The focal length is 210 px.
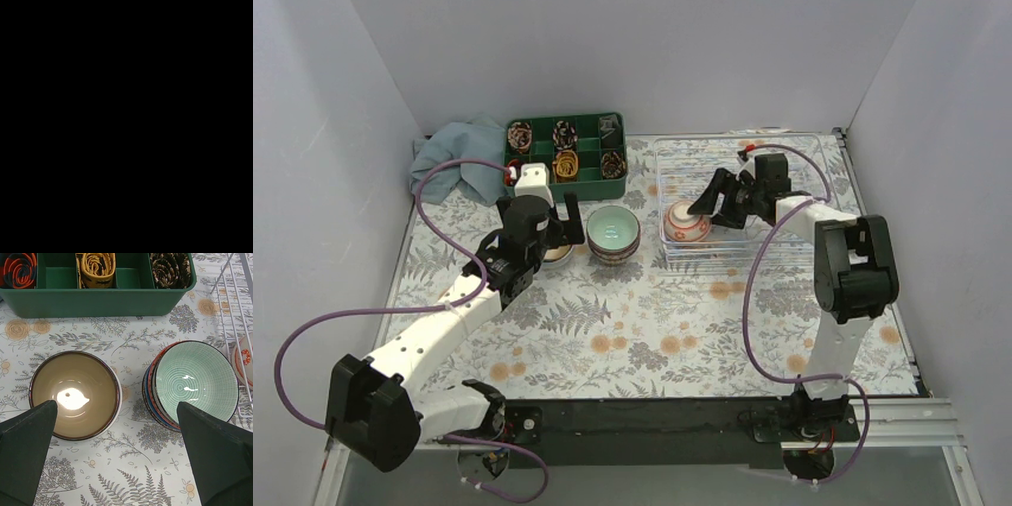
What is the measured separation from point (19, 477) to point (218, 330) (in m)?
0.411

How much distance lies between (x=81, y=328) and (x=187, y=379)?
0.203 metres

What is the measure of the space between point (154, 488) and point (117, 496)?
57mm

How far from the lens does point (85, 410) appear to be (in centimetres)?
29.4

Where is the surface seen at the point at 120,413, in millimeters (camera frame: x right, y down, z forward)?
(-9, 54, 332)

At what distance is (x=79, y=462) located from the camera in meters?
0.303

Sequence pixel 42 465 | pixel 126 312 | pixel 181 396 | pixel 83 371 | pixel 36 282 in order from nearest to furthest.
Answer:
pixel 42 465 < pixel 181 396 < pixel 83 371 < pixel 36 282 < pixel 126 312

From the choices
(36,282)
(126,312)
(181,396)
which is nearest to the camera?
(181,396)

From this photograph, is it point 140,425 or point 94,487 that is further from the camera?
point 140,425

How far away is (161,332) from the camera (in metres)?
0.384

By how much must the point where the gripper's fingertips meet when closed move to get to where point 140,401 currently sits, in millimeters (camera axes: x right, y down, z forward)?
(30, 18, 194)

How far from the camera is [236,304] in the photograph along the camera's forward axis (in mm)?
431

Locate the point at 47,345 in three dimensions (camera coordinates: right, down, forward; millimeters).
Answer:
(-133, -57, 343)

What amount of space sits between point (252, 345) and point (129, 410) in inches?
8.73

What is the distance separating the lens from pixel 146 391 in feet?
0.864

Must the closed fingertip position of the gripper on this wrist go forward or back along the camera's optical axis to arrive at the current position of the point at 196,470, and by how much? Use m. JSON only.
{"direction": "back", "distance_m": 0.032}

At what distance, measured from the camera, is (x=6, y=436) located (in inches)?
3.25

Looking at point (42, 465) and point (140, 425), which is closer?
point (42, 465)

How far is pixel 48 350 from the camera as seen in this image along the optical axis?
0.340 meters

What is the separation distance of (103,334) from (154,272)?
129 millimetres

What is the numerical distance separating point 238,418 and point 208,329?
6.79 inches

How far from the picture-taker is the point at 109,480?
0.994ft

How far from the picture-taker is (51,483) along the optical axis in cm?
28.9

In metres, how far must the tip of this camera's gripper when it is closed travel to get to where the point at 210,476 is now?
0.074

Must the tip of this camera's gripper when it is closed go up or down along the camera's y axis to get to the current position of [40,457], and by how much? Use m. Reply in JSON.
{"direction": "down", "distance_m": 0.027}

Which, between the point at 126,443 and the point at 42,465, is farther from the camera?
the point at 126,443

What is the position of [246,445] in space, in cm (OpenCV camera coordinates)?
(4.3, 2.3, 7.4)
